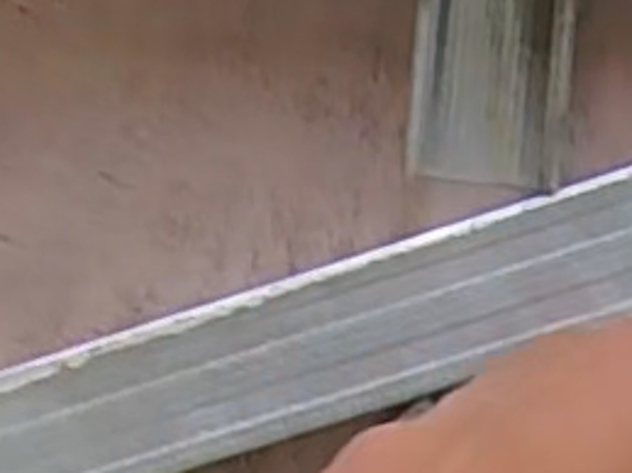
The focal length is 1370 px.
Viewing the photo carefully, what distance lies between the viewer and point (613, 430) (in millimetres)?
359

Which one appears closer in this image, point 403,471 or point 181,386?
point 403,471

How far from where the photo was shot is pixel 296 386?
1.505ft

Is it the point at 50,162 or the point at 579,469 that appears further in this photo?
the point at 50,162

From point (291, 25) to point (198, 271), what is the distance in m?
0.090

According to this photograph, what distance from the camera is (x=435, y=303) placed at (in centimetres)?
45.2

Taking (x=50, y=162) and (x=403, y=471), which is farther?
(x=50, y=162)

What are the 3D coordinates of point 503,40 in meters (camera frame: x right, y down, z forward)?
(0.063, -0.066, 0.458)

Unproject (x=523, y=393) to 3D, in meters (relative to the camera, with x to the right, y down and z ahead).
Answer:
(0.055, 0.042, 0.365)

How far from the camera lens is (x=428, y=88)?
0.445 m

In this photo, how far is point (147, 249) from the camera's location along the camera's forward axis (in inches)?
18.69

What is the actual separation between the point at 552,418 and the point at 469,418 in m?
0.022

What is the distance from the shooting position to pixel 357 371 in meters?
0.457

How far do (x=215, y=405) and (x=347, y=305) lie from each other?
0.183ft

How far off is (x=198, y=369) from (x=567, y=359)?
5.33 inches

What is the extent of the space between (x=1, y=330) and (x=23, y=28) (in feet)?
0.346

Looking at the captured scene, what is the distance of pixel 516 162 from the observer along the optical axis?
461mm

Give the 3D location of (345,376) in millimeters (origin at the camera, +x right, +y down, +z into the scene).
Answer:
(10, 47, 457)

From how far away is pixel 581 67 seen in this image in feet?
1.506

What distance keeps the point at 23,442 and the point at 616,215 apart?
0.211 m

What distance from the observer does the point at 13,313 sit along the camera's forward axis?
0.479 meters
